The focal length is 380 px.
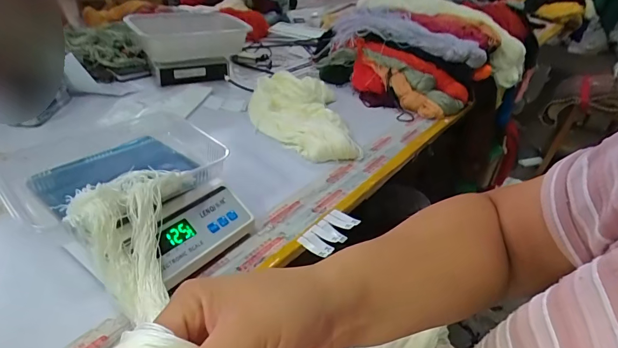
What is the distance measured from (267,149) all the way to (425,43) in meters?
0.529

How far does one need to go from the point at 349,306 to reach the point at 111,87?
88.8 centimetres

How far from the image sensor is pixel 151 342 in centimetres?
17.3

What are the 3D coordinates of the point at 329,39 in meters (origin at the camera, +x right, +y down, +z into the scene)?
(0.060, -0.388, 1.093)

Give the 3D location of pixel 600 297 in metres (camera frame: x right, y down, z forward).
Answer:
(0.155, 0.065, 0.201)

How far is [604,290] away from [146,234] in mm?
389

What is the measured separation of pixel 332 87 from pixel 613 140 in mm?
749

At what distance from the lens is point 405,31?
1.002 meters

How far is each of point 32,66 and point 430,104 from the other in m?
0.879

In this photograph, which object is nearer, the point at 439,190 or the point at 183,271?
the point at 183,271

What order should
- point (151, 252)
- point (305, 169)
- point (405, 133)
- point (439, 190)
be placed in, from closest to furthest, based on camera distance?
1. point (151, 252)
2. point (305, 169)
3. point (405, 133)
4. point (439, 190)

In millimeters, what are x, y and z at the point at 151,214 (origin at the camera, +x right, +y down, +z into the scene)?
(-171, 44, 413)

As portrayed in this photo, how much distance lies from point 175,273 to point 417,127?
24.55 inches

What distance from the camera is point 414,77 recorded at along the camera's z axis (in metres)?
0.948

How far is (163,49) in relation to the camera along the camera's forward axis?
2.969 ft

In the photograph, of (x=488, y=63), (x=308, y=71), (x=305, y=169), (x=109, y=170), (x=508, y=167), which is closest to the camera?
(x=109, y=170)

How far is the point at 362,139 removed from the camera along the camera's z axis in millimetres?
847

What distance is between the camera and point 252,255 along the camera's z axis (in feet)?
1.665

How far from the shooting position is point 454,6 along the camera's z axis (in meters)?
1.152

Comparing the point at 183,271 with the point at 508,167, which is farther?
the point at 508,167

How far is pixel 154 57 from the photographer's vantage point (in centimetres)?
93.9

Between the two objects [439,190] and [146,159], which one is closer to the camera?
[146,159]

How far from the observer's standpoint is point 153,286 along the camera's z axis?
0.391 meters
